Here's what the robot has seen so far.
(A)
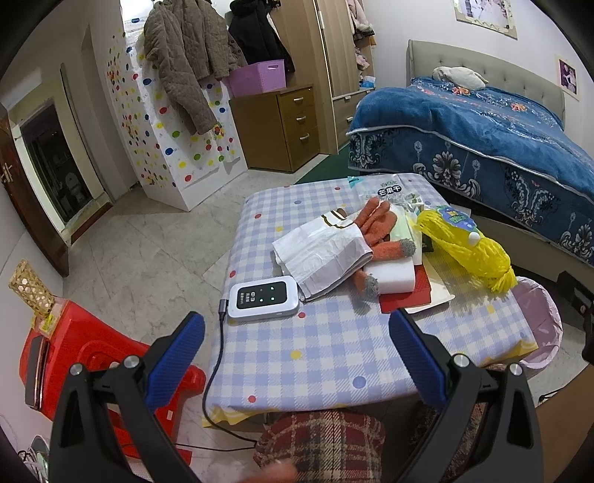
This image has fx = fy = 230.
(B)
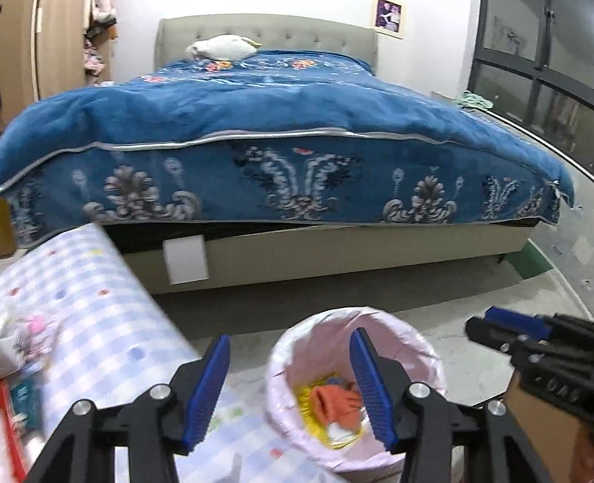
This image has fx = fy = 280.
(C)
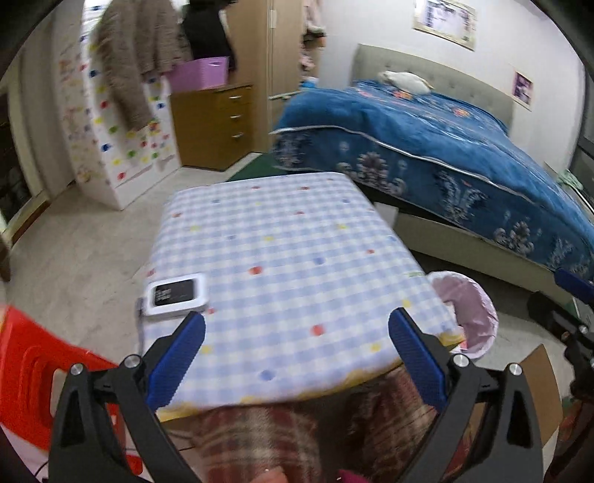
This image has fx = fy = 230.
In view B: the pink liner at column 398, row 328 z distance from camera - 421mm
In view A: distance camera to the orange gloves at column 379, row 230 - 287mm
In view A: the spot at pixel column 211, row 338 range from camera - 757mm
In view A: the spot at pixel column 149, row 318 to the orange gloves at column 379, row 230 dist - 1008mm
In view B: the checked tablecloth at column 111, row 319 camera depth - 214mm
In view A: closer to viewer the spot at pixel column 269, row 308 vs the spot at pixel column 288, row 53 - The spot at pixel column 269, row 308
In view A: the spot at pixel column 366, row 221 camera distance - 305mm
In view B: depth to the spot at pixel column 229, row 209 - 481mm
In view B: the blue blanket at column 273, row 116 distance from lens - 404mm
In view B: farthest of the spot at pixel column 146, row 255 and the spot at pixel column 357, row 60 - The spot at pixel column 357, row 60
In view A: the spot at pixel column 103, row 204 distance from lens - 2150mm
